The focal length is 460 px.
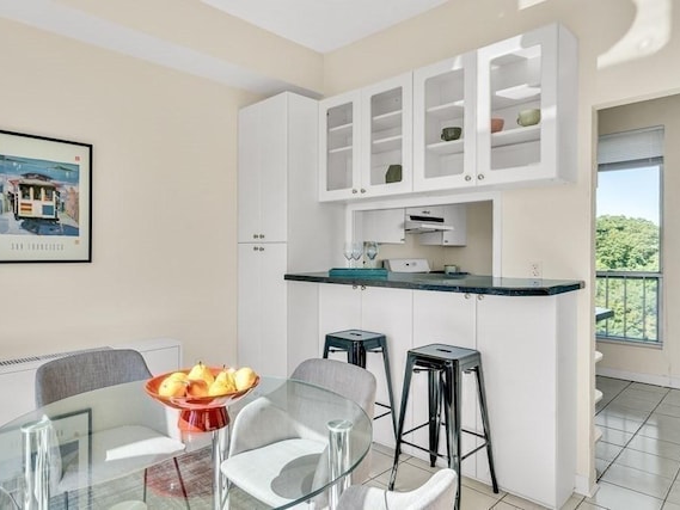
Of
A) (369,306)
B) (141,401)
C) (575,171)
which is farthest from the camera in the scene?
(369,306)

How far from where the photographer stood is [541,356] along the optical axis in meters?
2.35

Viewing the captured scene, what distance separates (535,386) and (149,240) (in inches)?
100

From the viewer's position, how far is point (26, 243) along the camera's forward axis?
2.59 meters

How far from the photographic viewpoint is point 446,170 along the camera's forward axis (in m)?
2.90

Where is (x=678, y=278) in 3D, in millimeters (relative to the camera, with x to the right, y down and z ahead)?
(3128, 221, 4406)

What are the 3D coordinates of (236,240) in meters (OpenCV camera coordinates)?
(-0.83, -0.11, 3.66)

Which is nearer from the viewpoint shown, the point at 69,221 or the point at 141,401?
the point at 141,401

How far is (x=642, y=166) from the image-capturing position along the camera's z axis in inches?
180

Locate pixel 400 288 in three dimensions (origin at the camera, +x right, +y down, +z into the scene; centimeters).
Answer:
(36, 20, 277)

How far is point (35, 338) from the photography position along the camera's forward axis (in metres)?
2.64

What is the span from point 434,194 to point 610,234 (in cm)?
273

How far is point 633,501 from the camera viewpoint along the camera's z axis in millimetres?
2434

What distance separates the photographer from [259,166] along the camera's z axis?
11.5 feet

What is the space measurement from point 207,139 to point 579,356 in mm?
2856

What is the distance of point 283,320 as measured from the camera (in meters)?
3.32

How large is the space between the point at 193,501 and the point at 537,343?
1778mm

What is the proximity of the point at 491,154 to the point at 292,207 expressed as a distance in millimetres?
1423

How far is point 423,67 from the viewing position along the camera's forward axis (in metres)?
2.95

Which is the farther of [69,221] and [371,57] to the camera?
[371,57]

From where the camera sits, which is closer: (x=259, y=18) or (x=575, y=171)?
(x=575, y=171)

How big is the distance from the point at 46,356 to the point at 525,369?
8.66 feet

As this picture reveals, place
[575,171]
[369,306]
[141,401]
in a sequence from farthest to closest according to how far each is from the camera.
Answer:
[369,306] > [575,171] > [141,401]
